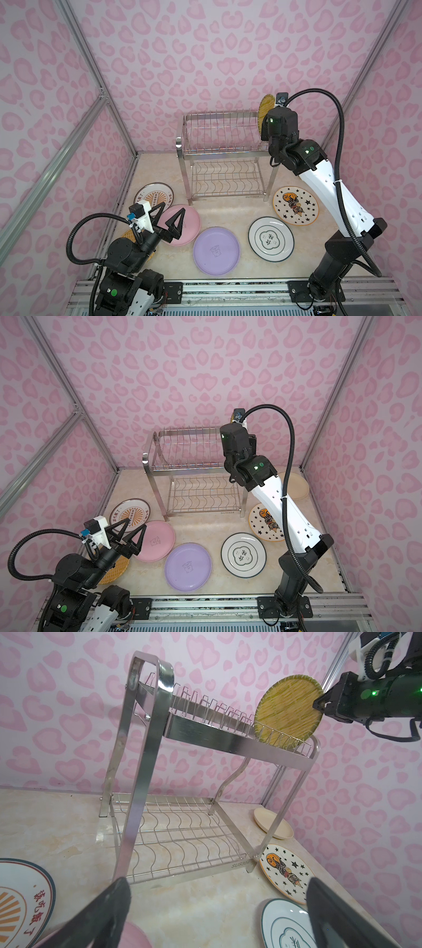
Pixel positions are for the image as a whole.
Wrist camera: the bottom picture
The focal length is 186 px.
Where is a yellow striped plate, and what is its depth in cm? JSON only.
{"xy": [288, 711], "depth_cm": 47.0}
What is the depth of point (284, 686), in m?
0.469
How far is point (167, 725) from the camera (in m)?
0.234
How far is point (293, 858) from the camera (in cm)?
69.6
